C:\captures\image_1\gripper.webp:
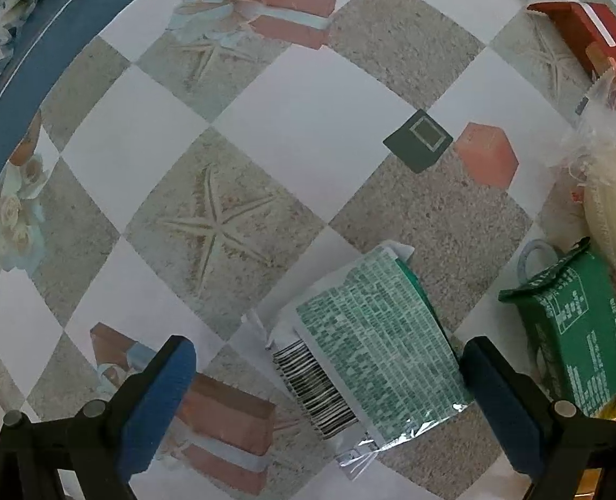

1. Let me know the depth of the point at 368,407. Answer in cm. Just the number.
9.2
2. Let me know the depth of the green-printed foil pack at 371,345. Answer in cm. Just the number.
9.7
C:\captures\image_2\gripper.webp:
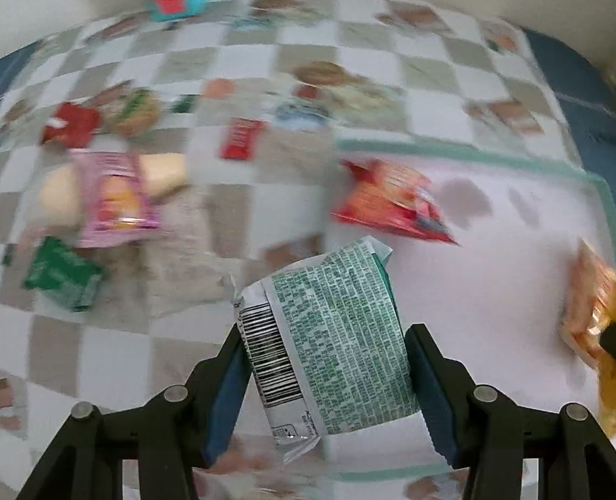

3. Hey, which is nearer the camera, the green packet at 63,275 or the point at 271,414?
point at 271,414
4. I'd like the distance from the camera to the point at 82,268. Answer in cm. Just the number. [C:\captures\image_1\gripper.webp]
12.9
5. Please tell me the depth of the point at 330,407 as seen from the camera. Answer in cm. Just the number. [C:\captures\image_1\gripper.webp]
9.3
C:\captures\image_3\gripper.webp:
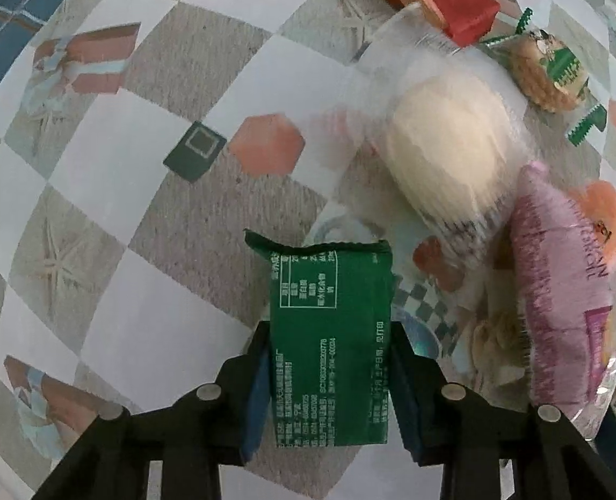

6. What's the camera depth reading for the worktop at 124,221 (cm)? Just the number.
12.9
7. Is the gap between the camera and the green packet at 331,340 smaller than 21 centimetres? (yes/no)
yes
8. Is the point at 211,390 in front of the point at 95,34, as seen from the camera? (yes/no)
yes
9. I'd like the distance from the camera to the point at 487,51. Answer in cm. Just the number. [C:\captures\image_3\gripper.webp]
13.9
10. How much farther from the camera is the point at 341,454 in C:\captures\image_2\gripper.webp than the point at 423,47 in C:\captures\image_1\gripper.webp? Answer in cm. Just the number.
6.2
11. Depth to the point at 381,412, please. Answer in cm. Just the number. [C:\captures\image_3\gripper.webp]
10.1
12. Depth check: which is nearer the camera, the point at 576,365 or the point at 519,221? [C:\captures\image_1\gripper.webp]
point at 576,365
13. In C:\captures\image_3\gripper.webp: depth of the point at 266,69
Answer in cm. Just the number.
13.5
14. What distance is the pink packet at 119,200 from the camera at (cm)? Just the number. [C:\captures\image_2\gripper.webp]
18.7
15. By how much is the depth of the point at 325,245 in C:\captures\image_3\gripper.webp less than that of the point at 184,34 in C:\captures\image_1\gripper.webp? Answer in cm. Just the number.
2.4
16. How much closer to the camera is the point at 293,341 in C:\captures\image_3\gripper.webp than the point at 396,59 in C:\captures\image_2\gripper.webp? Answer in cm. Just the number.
20.4
